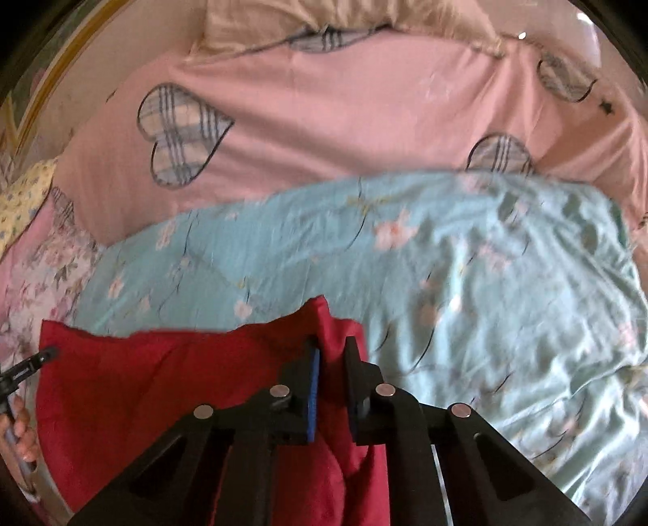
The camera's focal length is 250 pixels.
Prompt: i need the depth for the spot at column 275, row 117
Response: 32.1 centimetres, roughly.

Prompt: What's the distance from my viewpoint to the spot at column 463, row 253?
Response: That's 29.5 centimetres.

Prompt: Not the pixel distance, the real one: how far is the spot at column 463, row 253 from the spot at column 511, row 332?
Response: Just about 12.5 centimetres.

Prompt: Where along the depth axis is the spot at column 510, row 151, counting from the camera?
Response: Around 32.3 centimetres.

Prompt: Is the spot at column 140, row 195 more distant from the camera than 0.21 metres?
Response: Yes

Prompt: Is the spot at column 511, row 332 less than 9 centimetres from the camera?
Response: No

